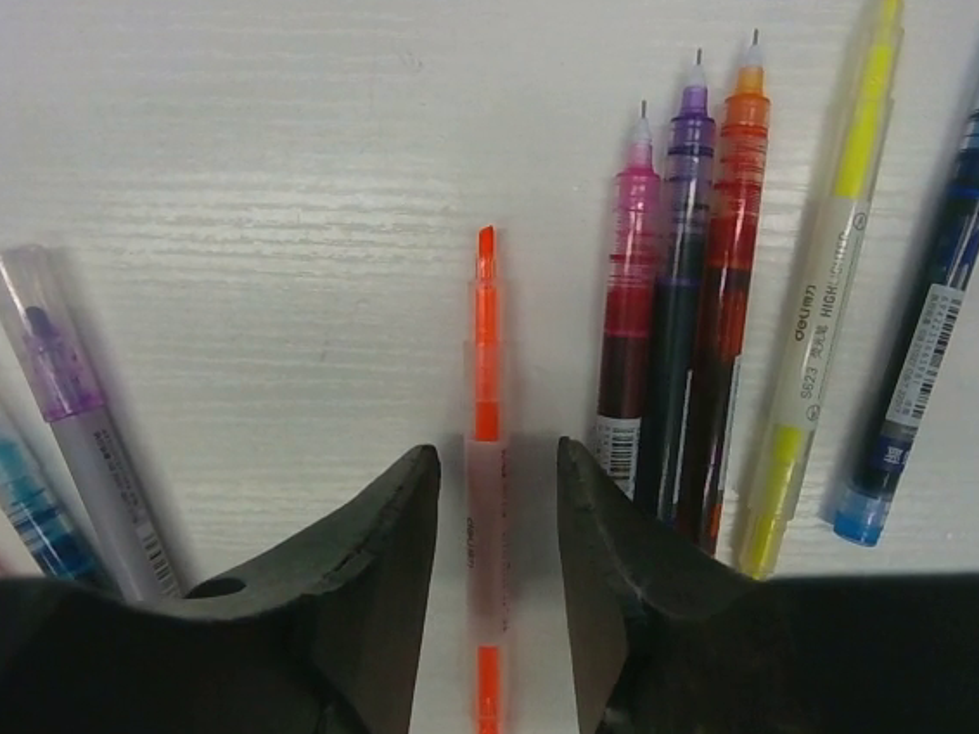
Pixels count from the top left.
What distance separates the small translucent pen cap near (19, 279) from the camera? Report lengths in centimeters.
15.0 cm.
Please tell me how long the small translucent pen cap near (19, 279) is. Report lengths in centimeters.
3.9 cm.
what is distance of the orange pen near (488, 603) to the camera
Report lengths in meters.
0.161 m.
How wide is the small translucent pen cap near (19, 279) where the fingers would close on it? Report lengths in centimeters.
1.5 cm.
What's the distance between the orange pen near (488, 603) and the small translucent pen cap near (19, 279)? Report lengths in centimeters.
12.9 cm.
